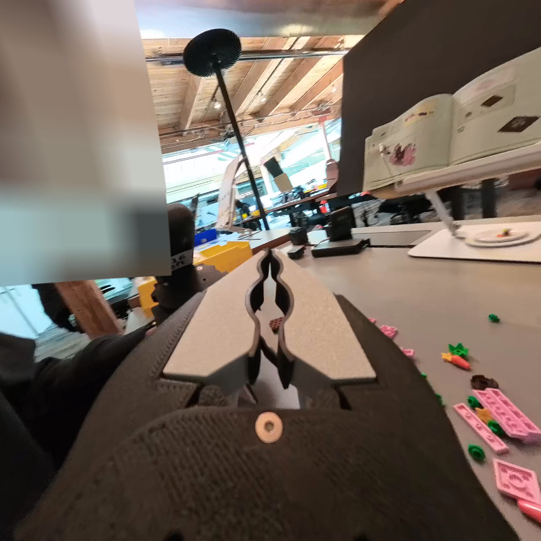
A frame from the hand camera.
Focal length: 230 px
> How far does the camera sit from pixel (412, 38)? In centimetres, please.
35.7 centimetres
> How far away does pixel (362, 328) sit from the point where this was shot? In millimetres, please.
79 millimetres
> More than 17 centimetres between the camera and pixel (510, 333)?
Yes
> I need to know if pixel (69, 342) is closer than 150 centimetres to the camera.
No
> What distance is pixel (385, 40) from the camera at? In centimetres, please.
39.2 centimetres
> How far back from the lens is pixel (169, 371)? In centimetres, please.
6.5 centimetres
